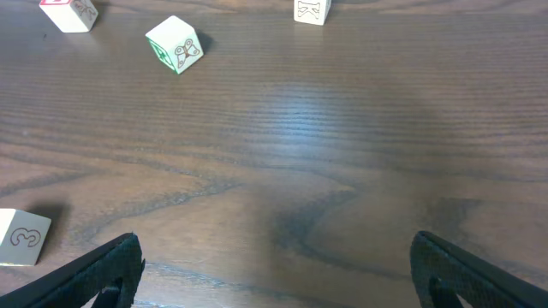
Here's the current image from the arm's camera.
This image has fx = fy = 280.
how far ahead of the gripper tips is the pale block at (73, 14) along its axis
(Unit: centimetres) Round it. It's 21 centimetres.
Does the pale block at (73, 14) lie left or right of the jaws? The pale block at (73, 14)? left.
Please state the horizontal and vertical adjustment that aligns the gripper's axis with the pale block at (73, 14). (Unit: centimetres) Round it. Shift 19 centimetres to the left and 8 centimetres up.
